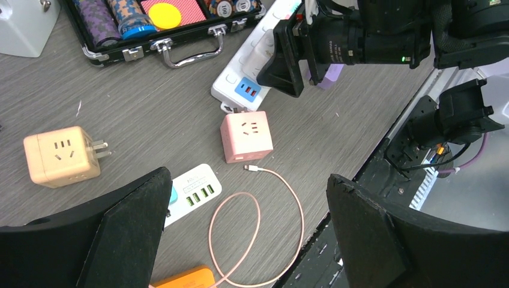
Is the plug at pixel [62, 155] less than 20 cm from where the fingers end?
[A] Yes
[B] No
B
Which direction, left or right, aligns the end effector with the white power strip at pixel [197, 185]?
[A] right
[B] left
B
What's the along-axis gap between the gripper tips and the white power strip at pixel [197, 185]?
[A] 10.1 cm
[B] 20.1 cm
A
